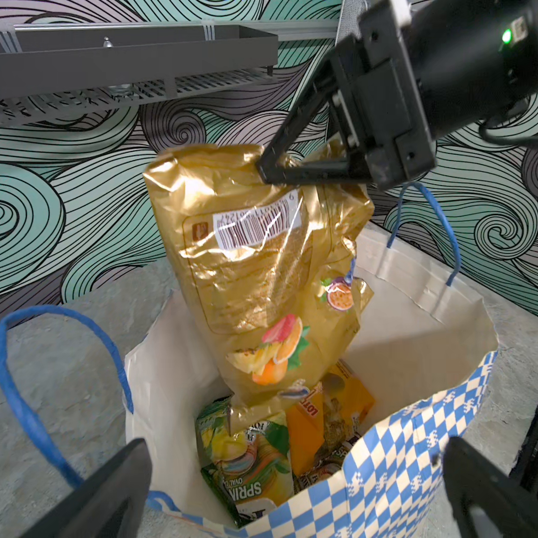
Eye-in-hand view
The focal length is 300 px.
**Question:** what is distance of the bag seen at (x=420, y=353) to the camera
**Answer:** 343 millimetres

**Question:** Tell me how long the packet seen at (x=259, y=243) is, end to end.
**Answer:** 191 millimetres

**Question:** What's the packet seen at (x=259, y=243)'s width?
**Answer:** 136 millimetres

**Question:** how far away is the packet seen at (x=259, y=243) from the camera in this shot
**Answer:** 196 millimetres

**Question:** What's the spatial distance between the bag seen at (x=420, y=353) and the packet seen at (x=259, y=243)?
**Answer:** 244 millimetres

